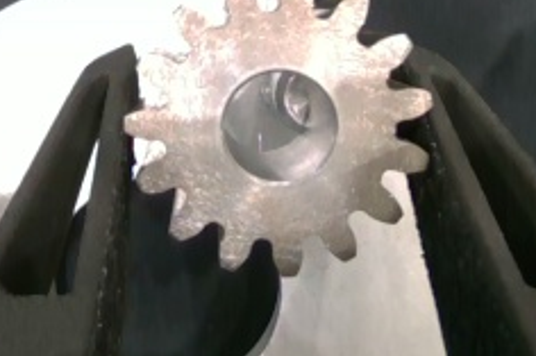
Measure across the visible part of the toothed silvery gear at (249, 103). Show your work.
True size ~ 3.3 cm
Edges: (165, 54), (380, 181)
Apparent size = sqrt((380 - 165)**2 + (181 - 54)**2) = 250 px
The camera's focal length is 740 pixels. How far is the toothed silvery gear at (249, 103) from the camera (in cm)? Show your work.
Distance = focal length * true size / apparent size = 740 * 3.3 / 250 = 9.8 cm
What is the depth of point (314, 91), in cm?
10.0
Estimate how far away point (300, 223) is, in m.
0.10
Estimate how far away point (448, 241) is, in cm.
9.4
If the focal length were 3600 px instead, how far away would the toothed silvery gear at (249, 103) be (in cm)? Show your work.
Distance = focal length * true size / apparent size = 3600 * 3.3 / 250 = 47.5 cm
